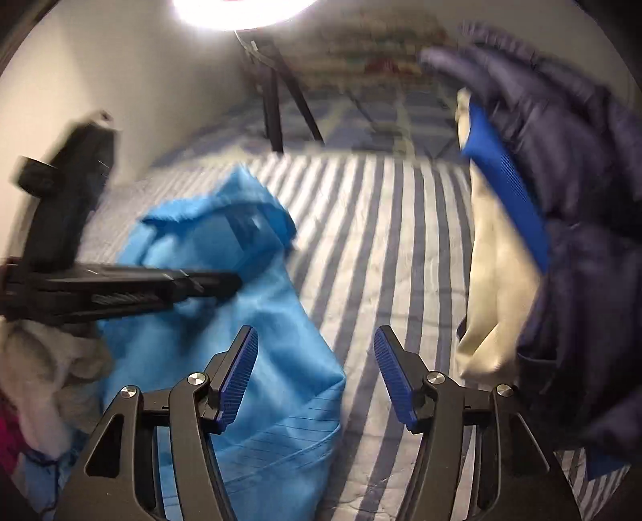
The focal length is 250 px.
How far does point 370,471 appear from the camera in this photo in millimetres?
110

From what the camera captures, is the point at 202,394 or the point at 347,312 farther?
the point at 347,312

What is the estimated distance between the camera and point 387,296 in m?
0.20

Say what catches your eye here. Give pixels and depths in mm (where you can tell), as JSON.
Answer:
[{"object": "bedspread", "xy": [393, 240], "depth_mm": 235}, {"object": "bright lamp", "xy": [240, 12]}]

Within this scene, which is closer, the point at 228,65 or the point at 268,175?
the point at 268,175

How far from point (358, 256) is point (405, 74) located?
2.761 ft

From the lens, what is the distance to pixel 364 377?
155 mm

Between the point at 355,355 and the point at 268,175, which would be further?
the point at 268,175

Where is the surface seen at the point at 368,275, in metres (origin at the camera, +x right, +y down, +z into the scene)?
(0.049, 0.009, 0.212)

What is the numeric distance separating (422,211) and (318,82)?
79.8 centimetres

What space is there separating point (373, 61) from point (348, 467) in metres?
1.01

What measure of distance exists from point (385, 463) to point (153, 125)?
2.723 feet

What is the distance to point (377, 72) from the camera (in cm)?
67.6

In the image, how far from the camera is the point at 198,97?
2.107ft

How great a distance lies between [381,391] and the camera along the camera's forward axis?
146 millimetres

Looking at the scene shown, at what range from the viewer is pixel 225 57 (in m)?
0.68

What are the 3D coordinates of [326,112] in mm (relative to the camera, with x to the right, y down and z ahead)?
(45, -450, 643)

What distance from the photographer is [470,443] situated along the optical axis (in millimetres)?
104
